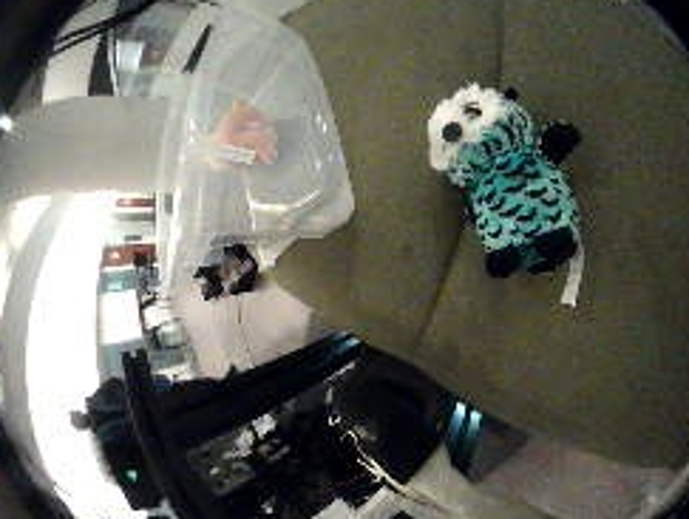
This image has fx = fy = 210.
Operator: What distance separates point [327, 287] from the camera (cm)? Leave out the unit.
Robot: 30.5
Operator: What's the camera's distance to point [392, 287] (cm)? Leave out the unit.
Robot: 23.9
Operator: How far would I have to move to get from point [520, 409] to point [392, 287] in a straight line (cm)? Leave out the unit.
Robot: 20.5
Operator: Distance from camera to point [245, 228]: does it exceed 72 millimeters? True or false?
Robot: True
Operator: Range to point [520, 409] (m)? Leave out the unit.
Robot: 0.148
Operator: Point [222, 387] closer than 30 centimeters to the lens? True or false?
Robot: True
